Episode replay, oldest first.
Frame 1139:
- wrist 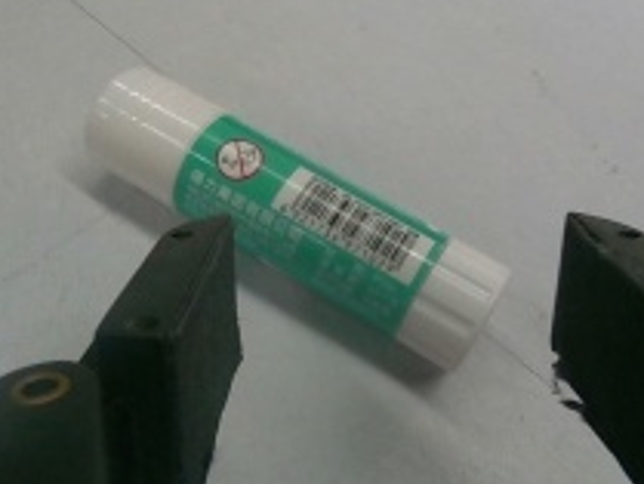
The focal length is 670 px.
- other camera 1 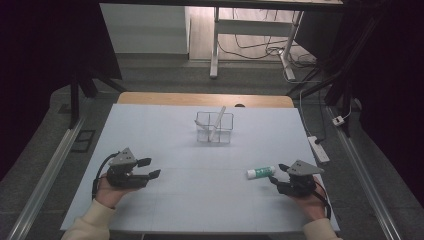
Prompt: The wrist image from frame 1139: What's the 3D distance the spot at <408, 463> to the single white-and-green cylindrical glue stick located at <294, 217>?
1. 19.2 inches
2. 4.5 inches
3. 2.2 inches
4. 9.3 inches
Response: 3. 2.2 inches

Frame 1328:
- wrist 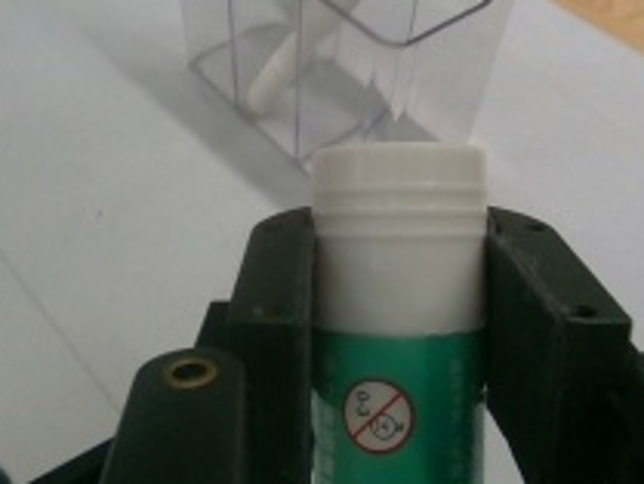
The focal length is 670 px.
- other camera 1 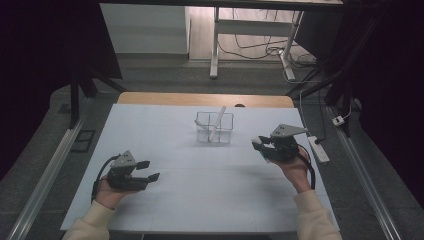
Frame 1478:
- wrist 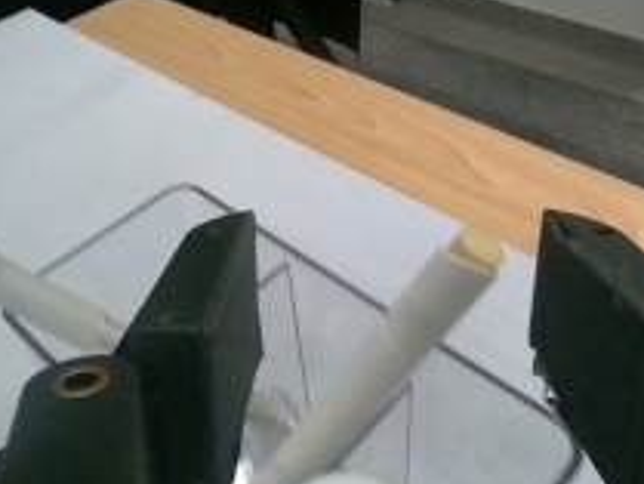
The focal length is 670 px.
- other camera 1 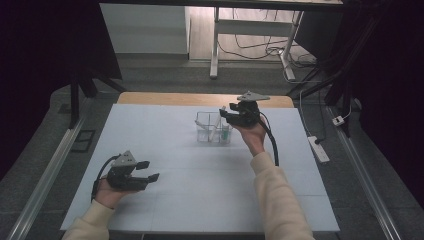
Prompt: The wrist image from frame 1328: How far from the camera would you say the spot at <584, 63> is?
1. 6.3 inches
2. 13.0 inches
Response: 2. 13.0 inches

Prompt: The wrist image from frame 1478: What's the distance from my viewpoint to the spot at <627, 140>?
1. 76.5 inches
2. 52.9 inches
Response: 2. 52.9 inches

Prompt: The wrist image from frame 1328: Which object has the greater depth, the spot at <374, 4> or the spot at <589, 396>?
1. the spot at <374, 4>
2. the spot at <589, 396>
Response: 1. the spot at <374, 4>

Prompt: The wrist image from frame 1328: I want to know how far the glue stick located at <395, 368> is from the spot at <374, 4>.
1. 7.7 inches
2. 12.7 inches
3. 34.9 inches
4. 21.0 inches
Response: 1. 7.7 inches

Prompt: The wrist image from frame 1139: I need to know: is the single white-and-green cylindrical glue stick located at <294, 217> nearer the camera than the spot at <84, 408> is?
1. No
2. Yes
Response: 1. No

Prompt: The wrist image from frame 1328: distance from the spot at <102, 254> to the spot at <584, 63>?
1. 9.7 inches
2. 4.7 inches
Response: 1. 9.7 inches

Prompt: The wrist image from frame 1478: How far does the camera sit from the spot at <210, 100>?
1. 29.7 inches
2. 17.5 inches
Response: 2. 17.5 inches

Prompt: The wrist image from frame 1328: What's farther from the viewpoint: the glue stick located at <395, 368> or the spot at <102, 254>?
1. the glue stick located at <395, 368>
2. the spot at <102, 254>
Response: 2. the spot at <102, 254>

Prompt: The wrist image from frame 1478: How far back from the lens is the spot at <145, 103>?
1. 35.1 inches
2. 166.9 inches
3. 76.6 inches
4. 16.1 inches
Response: 4. 16.1 inches

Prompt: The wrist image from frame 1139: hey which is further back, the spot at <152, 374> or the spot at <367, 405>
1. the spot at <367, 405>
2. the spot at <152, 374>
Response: 1. the spot at <367, 405>

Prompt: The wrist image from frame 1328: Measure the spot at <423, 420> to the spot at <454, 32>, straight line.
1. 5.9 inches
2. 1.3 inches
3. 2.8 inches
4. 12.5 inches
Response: 1. 5.9 inches

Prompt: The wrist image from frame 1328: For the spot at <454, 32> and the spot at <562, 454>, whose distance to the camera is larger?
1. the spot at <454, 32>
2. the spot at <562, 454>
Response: 1. the spot at <454, 32>

